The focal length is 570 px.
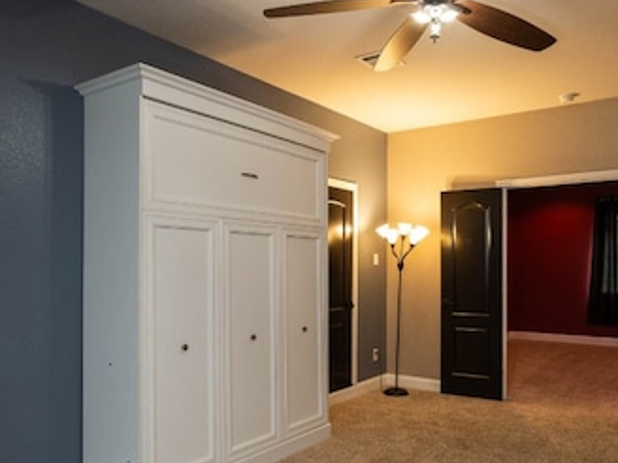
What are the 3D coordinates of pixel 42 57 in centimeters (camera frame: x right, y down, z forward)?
(-138, -90, 308)

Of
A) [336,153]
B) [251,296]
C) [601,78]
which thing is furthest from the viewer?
[336,153]

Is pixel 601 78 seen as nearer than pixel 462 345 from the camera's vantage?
Yes

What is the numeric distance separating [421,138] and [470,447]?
3119mm

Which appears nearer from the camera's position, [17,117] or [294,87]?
[17,117]

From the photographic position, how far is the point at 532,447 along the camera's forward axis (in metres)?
3.77

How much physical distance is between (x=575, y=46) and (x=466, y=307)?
2.52 meters

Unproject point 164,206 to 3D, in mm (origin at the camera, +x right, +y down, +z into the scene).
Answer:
(-741, -125, 2994)

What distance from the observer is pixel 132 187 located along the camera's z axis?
2914mm

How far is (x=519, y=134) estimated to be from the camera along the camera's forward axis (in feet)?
17.0

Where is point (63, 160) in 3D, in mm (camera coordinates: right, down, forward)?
(-1302, -368, 3114)

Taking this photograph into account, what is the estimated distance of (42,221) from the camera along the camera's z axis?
3.01 metres

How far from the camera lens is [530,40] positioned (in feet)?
8.94

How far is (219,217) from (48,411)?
137 centimetres

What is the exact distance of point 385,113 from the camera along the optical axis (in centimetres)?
526

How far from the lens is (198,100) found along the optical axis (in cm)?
318

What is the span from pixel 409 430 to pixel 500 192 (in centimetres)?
232

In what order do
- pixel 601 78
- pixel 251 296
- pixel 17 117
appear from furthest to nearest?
pixel 601 78 → pixel 251 296 → pixel 17 117

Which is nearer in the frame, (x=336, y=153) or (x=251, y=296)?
(x=251, y=296)

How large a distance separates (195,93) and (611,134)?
354cm

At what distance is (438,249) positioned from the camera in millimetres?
5576

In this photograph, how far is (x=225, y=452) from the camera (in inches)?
127

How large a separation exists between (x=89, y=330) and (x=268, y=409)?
1.19 meters
